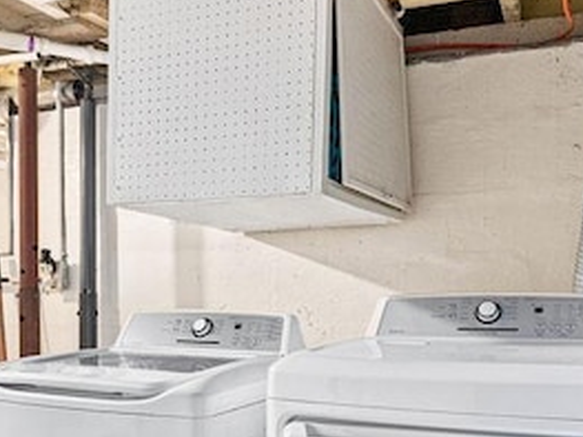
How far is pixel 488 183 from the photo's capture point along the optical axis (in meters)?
2.49

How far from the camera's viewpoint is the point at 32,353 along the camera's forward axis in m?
2.82

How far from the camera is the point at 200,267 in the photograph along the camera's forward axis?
286cm

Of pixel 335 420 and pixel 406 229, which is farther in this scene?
pixel 406 229

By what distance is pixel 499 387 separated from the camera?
1.26 meters

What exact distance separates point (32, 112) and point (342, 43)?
4.92 ft

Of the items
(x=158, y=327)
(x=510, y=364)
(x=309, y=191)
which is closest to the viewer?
(x=510, y=364)

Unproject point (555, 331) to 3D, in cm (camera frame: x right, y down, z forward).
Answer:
(69, 30, 188)

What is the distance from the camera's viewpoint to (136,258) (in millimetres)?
2981

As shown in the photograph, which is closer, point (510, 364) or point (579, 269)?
point (510, 364)

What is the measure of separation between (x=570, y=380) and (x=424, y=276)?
1.29 meters

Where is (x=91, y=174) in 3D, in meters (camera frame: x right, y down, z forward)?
(-0.83, -0.18, 3.02)

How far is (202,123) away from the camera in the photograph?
6.50 ft

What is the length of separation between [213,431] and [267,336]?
2.16 ft

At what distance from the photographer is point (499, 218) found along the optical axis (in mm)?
2463

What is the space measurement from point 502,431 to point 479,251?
1.28 meters

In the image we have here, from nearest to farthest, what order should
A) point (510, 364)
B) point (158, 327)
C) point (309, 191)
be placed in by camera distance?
point (510, 364) → point (309, 191) → point (158, 327)

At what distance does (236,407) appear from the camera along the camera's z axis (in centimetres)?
163

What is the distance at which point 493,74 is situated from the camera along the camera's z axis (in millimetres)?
2525

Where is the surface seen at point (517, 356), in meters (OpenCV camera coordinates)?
(0.47, 0.29, 1.50)

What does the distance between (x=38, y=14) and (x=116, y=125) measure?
119cm

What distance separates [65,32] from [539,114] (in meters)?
1.88

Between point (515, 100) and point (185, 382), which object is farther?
point (515, 100)
